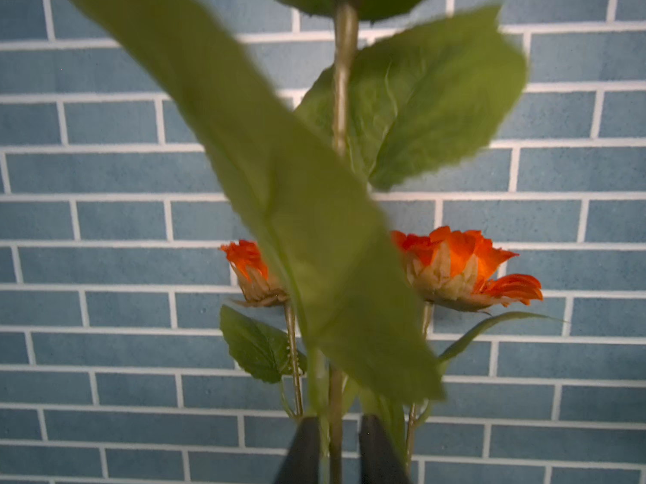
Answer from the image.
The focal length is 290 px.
[INFO] depth reading for the surface at (x=574, y=438): 26.3 centimeters
[INFO] foreground pick, the surface at (x=68, y=445) vs the surface at (x=513, y=201): The surface at (x=513, y=201)
[INFO] Distance (the surface at (x=75, y=340), the surface at (x=574, y=438)): 50.6 centimeters
[INFO] depth reading for the surface at (x=233, y=429): 29.6 centimeters
